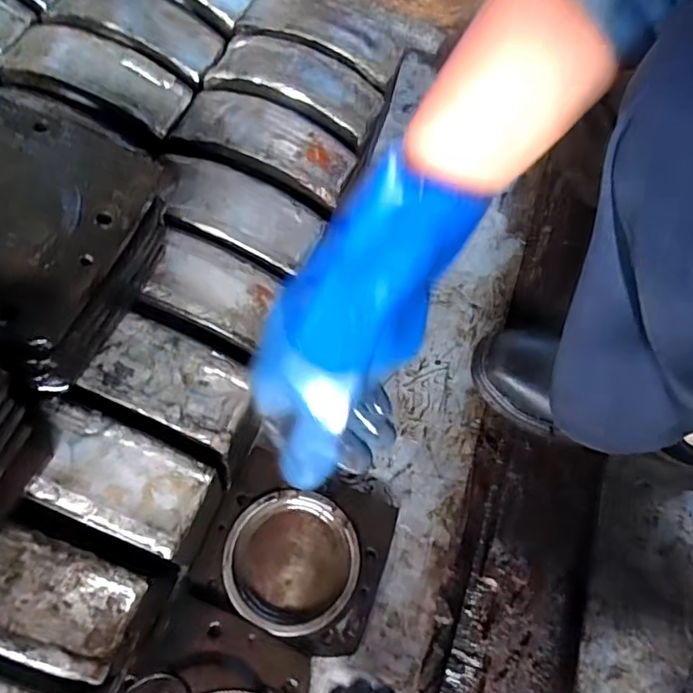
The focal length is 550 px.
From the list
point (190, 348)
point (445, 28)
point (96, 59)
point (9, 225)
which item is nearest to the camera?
point (9, 225)

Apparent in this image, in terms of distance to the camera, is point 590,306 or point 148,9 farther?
point 148,9

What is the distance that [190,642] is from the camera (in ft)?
1.476

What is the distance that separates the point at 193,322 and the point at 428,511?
0.935 feet

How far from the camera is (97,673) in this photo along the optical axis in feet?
1.042

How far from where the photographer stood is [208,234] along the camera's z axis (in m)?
0.422

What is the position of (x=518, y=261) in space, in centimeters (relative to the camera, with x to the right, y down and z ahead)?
(20.5, -10.2, 66.2)

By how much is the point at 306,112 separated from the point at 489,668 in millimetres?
503

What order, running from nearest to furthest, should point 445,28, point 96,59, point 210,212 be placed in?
point 210,212, point 96,59, point 445,28

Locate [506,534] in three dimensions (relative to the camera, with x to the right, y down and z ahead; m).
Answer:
(0.148, 0.173, 0.511)

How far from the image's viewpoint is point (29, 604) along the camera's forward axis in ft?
1.023

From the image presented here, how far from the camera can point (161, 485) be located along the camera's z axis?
13.92 inches

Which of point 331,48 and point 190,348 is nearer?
point 190,348

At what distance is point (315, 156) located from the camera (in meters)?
0.475

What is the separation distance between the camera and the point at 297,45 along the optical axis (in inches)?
20.21

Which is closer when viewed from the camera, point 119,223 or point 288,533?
point 119,223

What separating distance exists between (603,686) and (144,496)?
40.0 cm

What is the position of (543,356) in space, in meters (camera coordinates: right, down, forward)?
(0.195, 0.010, 0.547)

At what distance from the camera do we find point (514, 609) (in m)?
0.487

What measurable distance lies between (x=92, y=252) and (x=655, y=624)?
1.824 ft

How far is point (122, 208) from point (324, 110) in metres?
0.235

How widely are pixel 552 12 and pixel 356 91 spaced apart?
271 mm

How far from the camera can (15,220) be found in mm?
308
